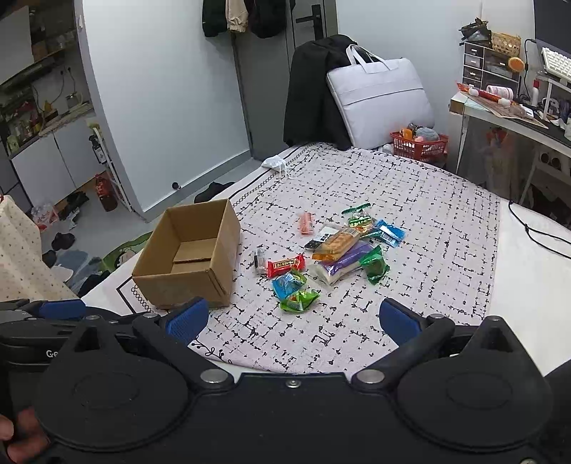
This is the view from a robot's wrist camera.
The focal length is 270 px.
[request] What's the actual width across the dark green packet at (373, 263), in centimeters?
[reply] I'd say 3.6 cm.
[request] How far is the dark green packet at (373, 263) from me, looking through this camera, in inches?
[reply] The camera is 16.5 in from the dark green packet at (373, 263).
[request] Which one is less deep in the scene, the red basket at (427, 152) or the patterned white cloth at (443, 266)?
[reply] Looks like the patterned white cloth.
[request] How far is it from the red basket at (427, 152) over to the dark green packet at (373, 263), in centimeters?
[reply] They're about 52.4 cm apart.
